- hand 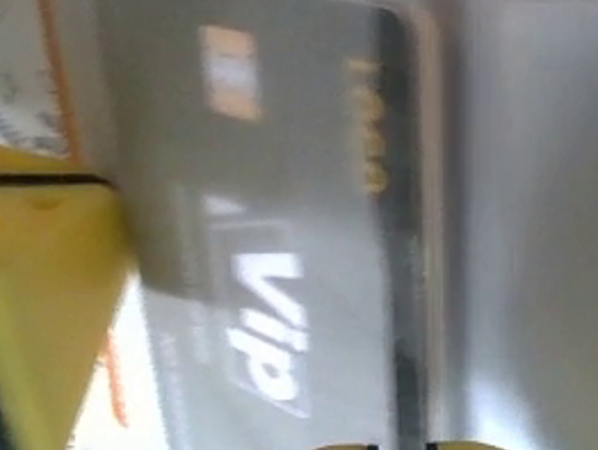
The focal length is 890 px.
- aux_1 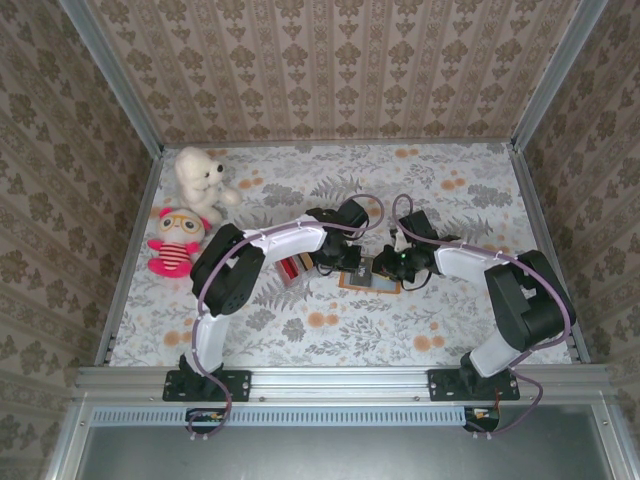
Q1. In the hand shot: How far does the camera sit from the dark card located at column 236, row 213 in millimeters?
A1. approx. 123 mm

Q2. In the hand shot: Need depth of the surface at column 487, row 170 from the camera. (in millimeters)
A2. approx. 96 mm

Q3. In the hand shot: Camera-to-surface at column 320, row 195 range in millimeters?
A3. approx. 111 mm

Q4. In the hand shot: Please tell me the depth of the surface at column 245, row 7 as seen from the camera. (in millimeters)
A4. approx. 108 mm

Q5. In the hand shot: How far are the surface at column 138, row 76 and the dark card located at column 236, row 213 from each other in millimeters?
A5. approx. 24 mm

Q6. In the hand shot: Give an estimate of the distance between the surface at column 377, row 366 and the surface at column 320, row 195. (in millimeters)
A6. approx. 24 mm

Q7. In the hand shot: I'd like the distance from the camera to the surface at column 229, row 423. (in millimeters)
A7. approx. 142 mm

